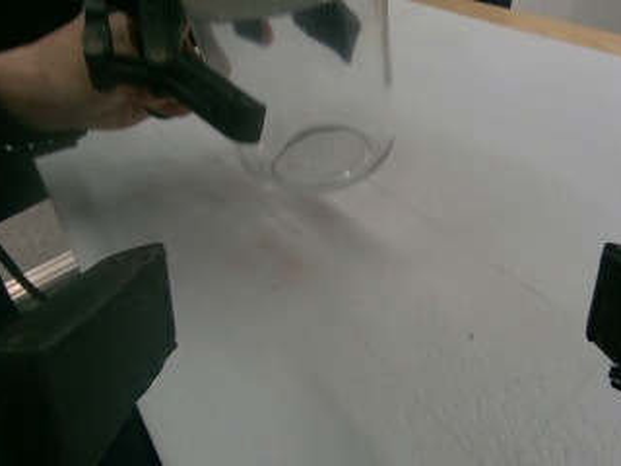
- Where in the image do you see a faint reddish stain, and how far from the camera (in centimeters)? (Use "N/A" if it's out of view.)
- 270,263, 27.7cm
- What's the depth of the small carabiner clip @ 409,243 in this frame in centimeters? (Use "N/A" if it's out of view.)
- N/A
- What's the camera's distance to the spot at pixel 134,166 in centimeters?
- 38.4cm
